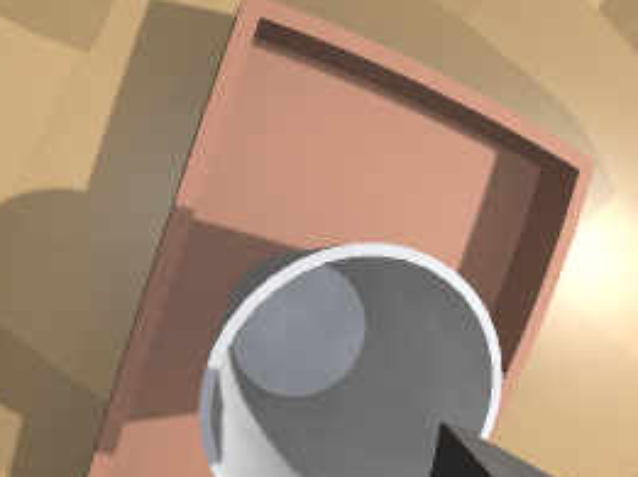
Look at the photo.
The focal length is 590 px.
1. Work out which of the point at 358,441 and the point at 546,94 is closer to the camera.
point at 358,441
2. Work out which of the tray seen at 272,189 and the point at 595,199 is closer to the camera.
tray seen at 272,189
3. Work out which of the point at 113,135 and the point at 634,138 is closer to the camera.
point at 113,135
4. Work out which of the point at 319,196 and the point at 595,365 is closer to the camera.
point at 319,196
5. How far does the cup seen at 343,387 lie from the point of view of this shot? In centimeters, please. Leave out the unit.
21.7
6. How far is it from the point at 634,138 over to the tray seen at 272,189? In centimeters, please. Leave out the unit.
17.7
